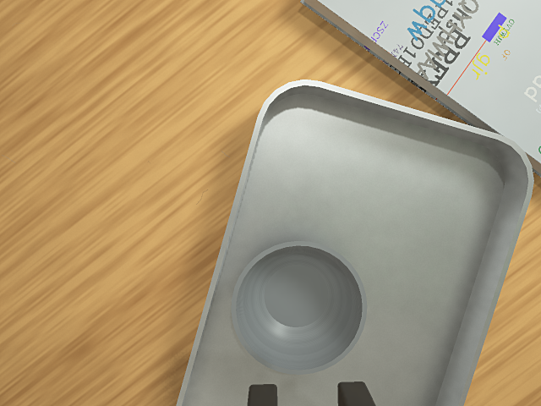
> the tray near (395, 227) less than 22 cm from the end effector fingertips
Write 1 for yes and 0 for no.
1
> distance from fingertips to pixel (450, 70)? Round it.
Around 22 cm to pixel (450, 70).
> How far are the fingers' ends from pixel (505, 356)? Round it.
Roughly 23 cm.
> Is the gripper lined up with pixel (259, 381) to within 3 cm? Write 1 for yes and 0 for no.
0
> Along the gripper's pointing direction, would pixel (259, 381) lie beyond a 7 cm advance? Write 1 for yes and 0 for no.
1
